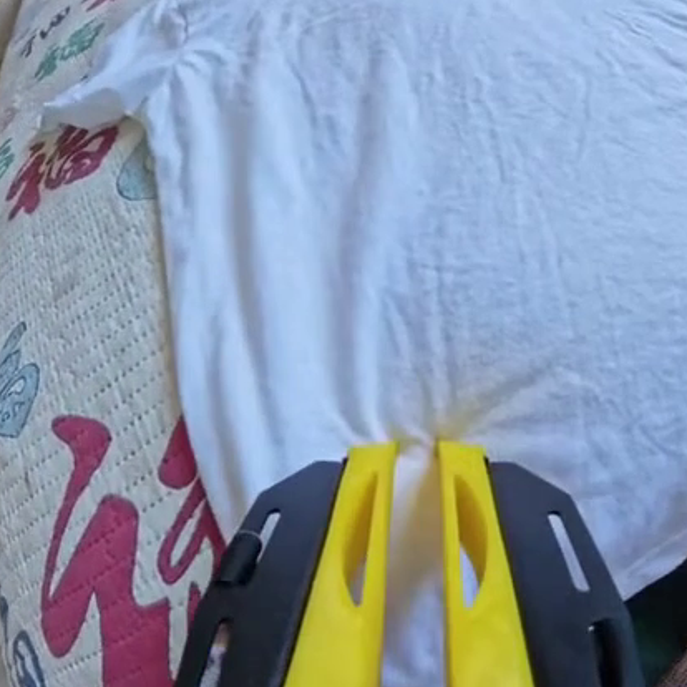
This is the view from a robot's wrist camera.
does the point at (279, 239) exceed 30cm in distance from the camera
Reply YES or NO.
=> NO
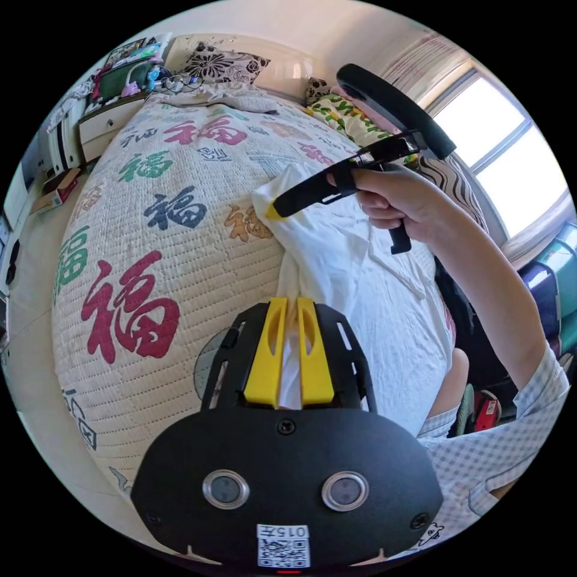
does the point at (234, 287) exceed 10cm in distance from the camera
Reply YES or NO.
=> YES
